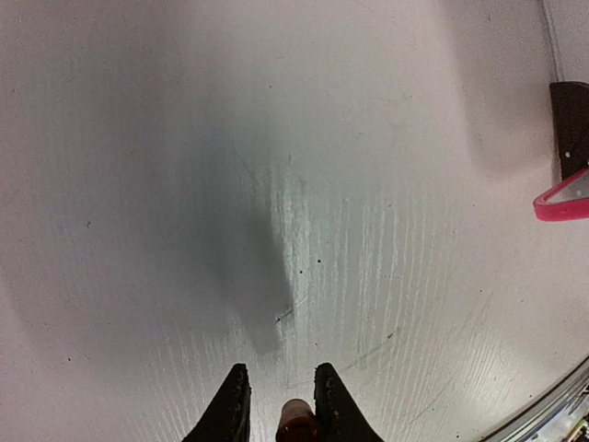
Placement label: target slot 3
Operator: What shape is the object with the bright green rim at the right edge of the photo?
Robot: The rim of the object at the right edge is pink rather than green, and only part of its rounded shape is visible.
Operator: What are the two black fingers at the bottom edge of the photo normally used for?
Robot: They are normally used for grasping and holding objects.
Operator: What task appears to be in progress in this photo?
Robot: The gripper appears to be picking up, holding or placing a small reddish-brown object over a pale surface.
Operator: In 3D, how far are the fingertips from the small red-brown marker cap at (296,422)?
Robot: approximately 22 mm
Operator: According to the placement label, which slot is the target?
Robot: Slot 3.
